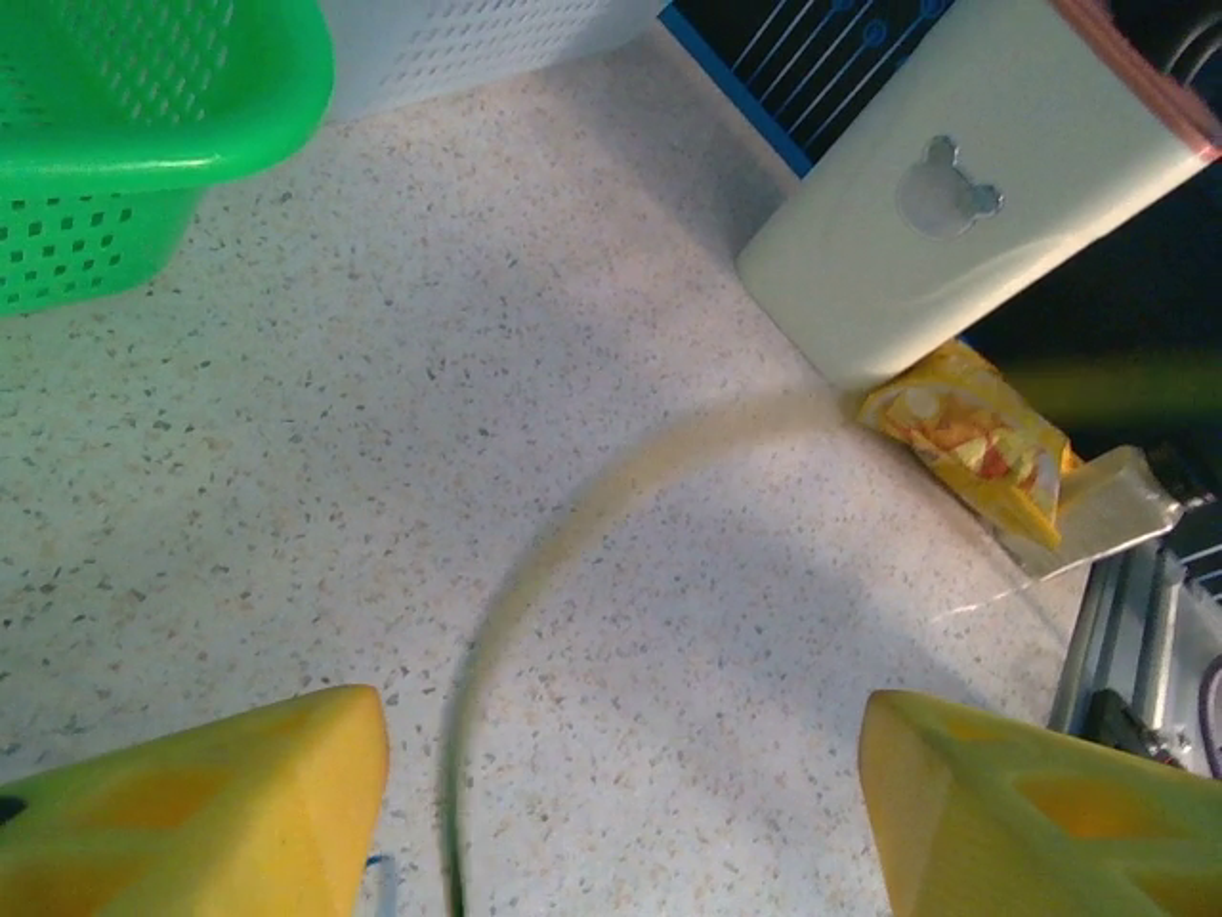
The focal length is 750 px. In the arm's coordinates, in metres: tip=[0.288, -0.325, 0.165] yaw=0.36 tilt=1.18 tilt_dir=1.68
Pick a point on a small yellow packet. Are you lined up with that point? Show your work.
Small yellow packet: pixel (951, 405)
Spot straight below the gripper: (329, 871)
Offset right in the picture ≈ 0.283 m
Offset up in the picture ≈ 0.252 m
Picture right, in the arm's axes = (cos(yaw), sin(yaw)) = (cos(0.36), sin(0.36)) = (0.936, 0.352)
Picture up, in the arm's axes = (-sin(yaw), cos(yaw)) = (-0.352, 0.936)
Move = offset right × picture right + offset up × picture up = 0.283 × (0.936, 0.352) + 0.252 × (-0.352, 0.936) = (0.176, 0.335) m
New position = tip + move = (0.288, -0.325) + (0.176, 0.335) = (0.464, 0.010) m
Distance to move = √(0.176² + 0.335²) = 0.378 m
Lined up (within 0.02 m)? 0.378 ≥ 0.02, so no
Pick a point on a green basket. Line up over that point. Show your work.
Green basket: pixel (138, 104)
Spot straight below the gripper: (329, 871)
Offset right in the picture ≈ -0.127 m
Offset up in the picture ≈ 0.223 m
Picture right, in the arm's axes = (cos(yaw), sin(yaw)) = (cos(0.36), sin(0.36)) = (0.936, 0.352)
Picture up, in the arm's axes = (-sin(yaw), cos(yaw)) = (-0.352, 0.936)
Move = offset right × picture right + offset up × picture up = -0.127 × (0.936, 0.352) + 0.223 × (-0.352, 0.936) = (-0.197, 0.164) m
New position = tip + move = (0.288, -0.325) + (-0.197, 0.164) = (0.091, -0.161) m
Distance to move = √((-0.197)² + 0.164²) = 0.256 m
Already lined up (within 0.02 m)? 0.256 ≥ 0.02, so no
